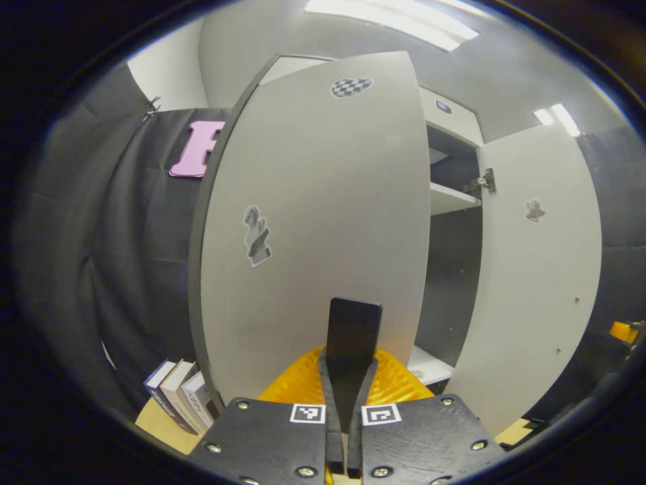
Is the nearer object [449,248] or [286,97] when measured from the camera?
[286,97]

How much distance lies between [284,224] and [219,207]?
0.04 metres

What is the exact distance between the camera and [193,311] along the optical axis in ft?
0.36

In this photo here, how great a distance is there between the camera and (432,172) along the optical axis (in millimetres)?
238

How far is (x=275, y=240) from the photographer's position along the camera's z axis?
0.12 metres

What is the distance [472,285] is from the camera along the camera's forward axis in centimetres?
17.0

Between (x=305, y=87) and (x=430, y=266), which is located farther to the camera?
(x=430, y=266)

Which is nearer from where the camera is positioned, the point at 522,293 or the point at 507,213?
the point at 522,293

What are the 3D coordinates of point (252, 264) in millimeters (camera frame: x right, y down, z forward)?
(-41, 14, 118)

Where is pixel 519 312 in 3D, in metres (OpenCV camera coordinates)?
(0.156, 0.064, 0.109)

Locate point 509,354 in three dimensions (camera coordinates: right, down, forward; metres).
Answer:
(0.155, 0.109, 0.104)

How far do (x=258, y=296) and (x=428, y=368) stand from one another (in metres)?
0.20

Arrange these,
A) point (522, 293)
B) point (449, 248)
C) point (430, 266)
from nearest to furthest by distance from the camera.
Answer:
point (522, 293), point (449, 248), point (430, 266)

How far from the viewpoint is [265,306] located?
117 mm

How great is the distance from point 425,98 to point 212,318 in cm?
27.9

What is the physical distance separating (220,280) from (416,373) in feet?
0.67

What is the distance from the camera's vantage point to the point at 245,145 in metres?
0.12

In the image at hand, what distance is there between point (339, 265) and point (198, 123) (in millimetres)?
456

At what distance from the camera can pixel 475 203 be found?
6.26 inches

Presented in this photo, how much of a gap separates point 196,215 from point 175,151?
344mm

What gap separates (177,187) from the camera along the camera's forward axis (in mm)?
308

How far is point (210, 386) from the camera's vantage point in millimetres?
106

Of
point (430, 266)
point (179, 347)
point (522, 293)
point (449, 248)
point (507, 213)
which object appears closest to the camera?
point (522, 293)
